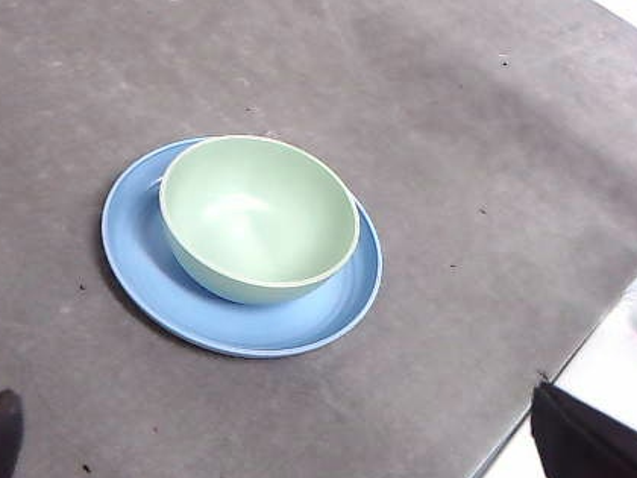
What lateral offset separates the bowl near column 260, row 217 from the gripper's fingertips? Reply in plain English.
1.6 cm left or so.
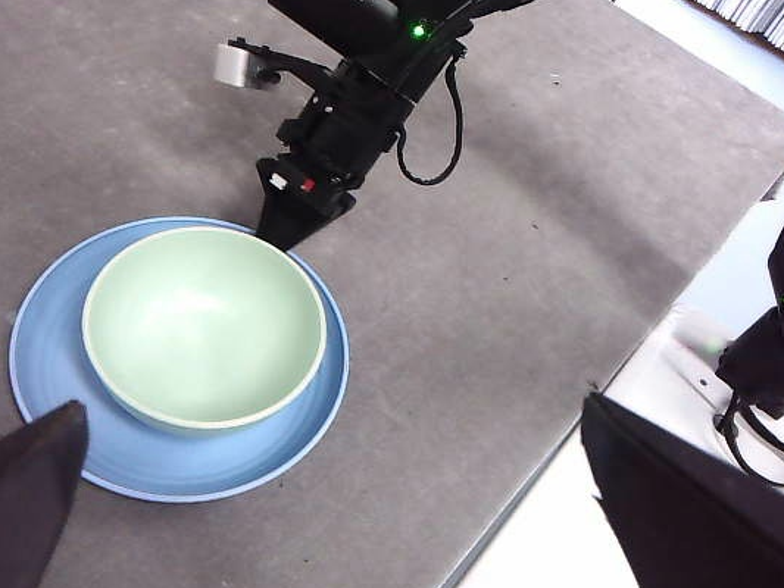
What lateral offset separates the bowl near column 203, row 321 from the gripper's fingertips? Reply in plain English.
9.0 cm left or so.
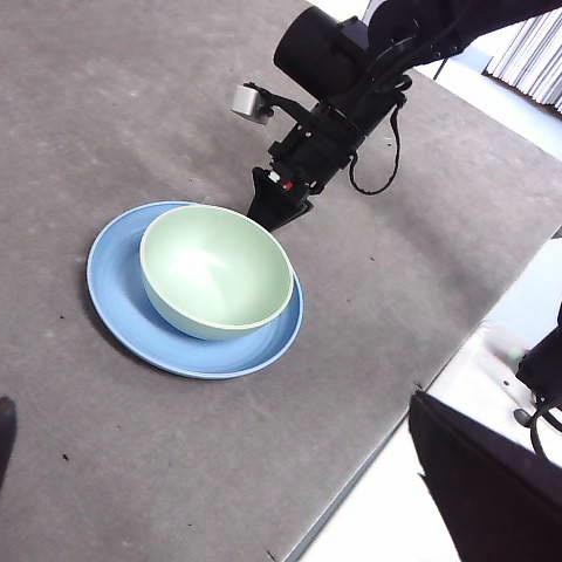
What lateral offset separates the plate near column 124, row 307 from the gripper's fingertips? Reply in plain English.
8.0 cm left or so.
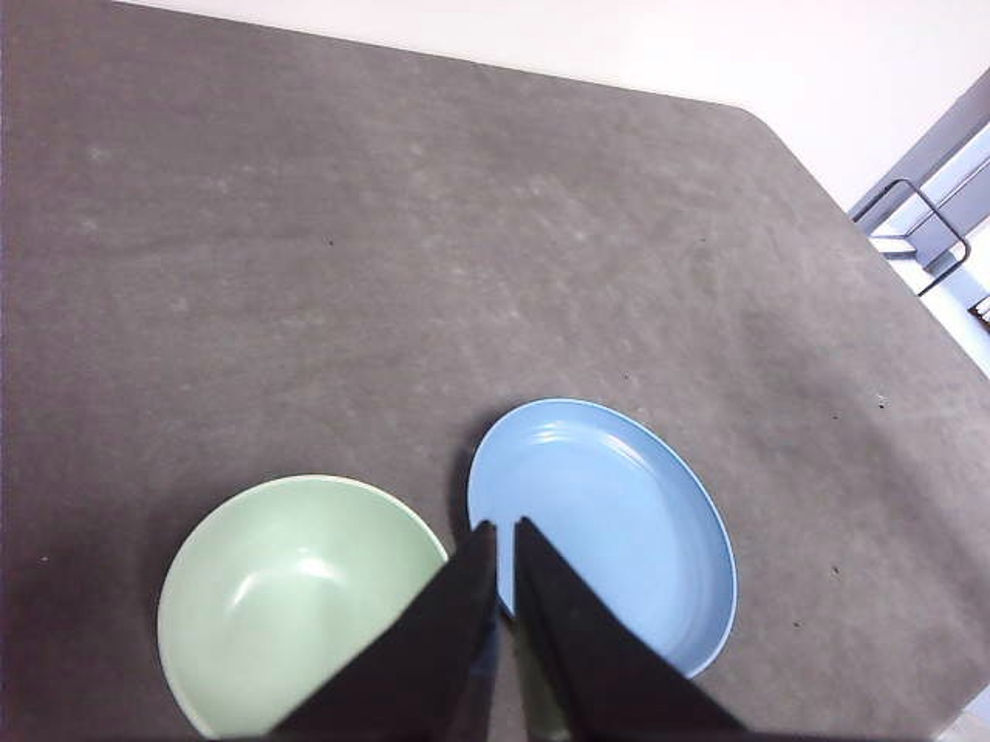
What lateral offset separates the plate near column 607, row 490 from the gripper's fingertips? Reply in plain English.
7.1 cm right or so.
